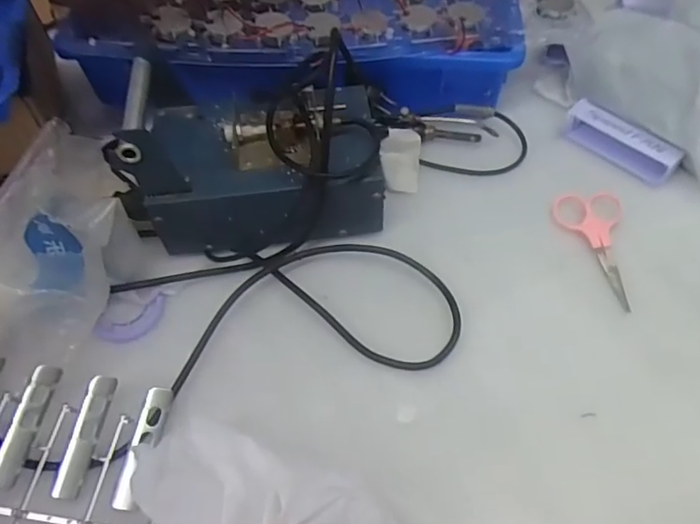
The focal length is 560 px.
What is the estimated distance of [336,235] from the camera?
0.456 meters

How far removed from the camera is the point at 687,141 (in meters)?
0.466

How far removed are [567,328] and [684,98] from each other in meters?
0.227

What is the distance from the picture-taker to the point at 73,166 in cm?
43.4

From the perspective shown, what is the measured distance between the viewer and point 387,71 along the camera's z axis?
1.651ft

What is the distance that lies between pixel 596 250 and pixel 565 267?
30 millimetres

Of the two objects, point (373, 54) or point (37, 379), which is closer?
point (37, 379)

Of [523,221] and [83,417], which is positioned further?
[523,221]

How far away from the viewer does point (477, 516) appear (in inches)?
13.24

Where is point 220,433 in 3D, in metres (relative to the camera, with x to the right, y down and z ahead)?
(-0.076, 0.100, 0.325)

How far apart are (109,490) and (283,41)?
366 mm

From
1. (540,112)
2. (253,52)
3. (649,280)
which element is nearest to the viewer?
(649,280)

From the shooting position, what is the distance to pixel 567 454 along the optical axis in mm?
359

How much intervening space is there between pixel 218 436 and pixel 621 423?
0.852ft

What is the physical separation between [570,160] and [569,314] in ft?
0.551

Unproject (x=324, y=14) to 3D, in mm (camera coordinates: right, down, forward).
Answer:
(-22, -216, 485)

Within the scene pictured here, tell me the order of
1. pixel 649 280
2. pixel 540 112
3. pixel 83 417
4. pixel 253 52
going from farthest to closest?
pixel 540 112 > pixel 253 52 > pixel 649 280 > pixel 83 417

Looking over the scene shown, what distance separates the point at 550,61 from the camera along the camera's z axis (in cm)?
58.2

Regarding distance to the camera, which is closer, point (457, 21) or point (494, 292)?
point (494, 292)

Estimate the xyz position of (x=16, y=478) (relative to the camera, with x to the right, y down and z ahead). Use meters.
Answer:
(-0.205, 0.133, 0.342)

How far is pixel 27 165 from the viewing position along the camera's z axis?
40.1 centimetres

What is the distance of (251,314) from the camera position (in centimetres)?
42.2

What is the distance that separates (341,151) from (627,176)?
26.1 cm
